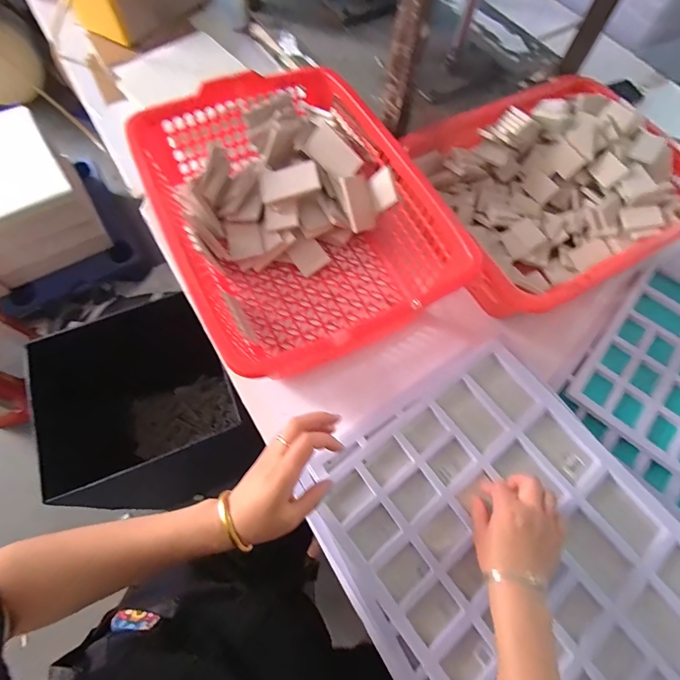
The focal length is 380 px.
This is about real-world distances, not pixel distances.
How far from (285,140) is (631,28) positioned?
38.71 inches

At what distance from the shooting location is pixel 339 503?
1.530ft

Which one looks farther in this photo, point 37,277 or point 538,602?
point 37,277

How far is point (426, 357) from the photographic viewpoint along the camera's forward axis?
2.003 ft

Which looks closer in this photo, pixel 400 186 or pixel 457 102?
pixel 400 186

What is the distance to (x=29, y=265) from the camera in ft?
4.062

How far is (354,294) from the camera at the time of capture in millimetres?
657

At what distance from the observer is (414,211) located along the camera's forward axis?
22.63 inches

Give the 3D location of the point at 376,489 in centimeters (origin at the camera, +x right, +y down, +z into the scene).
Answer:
(4.5, 18.5, 47.1)

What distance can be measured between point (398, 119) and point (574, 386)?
0.509 metres

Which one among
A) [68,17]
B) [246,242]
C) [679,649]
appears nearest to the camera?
[679,649]

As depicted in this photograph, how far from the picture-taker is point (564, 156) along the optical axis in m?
0.649

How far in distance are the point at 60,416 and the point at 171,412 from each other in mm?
327

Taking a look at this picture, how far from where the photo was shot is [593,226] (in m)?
0.649

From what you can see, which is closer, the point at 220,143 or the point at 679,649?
the point at 679,649

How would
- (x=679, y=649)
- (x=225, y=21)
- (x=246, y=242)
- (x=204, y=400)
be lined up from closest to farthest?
1. (x=679, y=649)
2. (x=246, y=242)
3. (x=225, y=21)
4. (x=204, y=400)

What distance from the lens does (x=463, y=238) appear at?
50.8 centimetres

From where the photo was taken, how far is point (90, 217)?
122.0 centimetres

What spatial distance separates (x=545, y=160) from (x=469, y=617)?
70.9 cm

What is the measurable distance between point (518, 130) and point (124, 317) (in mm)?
919

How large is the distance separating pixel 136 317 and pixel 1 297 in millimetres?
698

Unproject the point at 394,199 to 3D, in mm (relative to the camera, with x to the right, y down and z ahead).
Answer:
(87, -224, 608)

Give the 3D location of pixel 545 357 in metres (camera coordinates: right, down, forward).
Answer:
(0.345, 0.029, 0.641)
